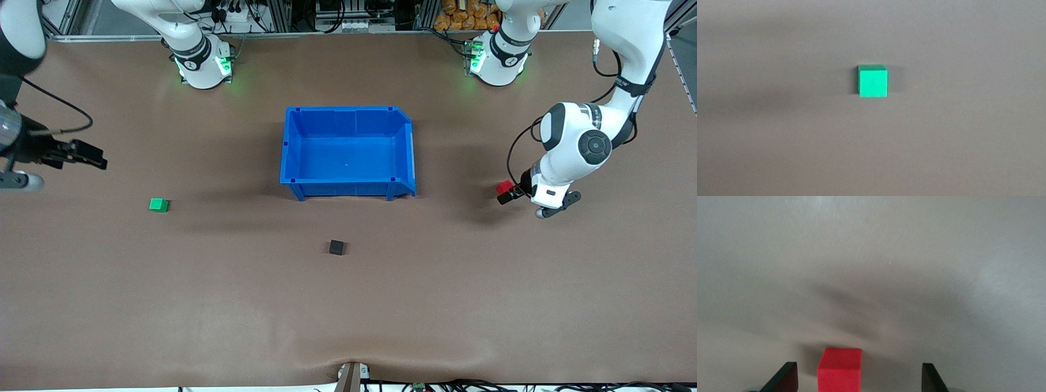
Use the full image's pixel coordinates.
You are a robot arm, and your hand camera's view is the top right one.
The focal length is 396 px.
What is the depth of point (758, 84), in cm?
54.3
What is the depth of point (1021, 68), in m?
0.529
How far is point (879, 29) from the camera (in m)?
0.521
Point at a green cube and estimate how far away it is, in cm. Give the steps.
Position in the image: (872, 81)
Endpoints: (872, 65), (872, 97)
Size in pixels = 97 - 65 = 32 px
Physical size ≈ 4.3 cm
Distance from the camera = focal length × physical size / size in pixels = 396 × 4.3 / 32 = 53.2 cm
